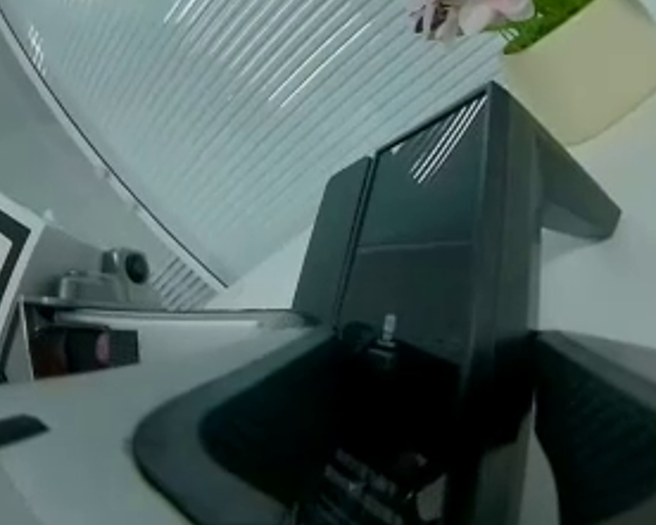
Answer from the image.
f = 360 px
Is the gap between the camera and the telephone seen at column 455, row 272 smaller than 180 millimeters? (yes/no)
yes
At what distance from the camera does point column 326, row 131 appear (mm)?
approximately 553 millimeters
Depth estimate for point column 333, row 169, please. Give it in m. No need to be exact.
approximately 0.59 meters
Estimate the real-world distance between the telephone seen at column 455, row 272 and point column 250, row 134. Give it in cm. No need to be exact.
approximately 57 centimeters
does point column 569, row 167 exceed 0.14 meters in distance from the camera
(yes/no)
no
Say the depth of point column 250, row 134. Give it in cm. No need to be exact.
approximately 59 centimeters
